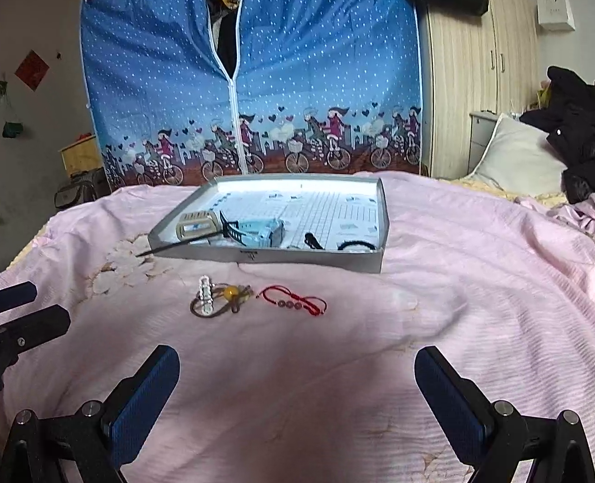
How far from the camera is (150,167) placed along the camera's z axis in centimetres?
115.6

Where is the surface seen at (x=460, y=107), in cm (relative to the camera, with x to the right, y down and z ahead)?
(73.6, -63.3, 103.0)

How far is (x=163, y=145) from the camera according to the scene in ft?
3.632

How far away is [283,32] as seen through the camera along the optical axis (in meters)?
0.909

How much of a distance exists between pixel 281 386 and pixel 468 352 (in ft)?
0.539

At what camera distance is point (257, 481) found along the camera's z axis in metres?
0.128

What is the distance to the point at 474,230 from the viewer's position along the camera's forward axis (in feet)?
1.127

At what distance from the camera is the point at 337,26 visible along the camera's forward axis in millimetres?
863

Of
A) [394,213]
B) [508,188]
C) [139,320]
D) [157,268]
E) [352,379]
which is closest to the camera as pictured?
[352,379]

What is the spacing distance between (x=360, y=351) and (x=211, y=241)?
27.7 centimetres

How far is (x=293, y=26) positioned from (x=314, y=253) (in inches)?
41.28

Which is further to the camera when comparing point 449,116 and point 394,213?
point 449,116

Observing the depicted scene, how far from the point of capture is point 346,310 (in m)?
0.275

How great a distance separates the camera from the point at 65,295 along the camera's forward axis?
0.294 meters

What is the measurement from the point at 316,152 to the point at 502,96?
981mm

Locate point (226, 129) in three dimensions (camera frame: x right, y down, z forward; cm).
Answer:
(-28.8, -46.5, 107.1)

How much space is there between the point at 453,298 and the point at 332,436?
19.7 cm

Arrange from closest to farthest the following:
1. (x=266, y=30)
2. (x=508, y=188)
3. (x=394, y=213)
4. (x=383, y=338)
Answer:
(x=383, y=338) < (x=394, y=213) < (x=508, y=188) < (x=266, y=30)

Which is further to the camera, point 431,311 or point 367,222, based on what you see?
point 367,222

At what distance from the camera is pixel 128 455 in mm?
52

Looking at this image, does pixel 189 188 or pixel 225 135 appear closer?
pixel 189 188

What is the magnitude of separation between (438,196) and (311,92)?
75.5cm

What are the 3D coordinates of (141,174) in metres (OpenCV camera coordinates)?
(-0.740, -0.336, 1.175)
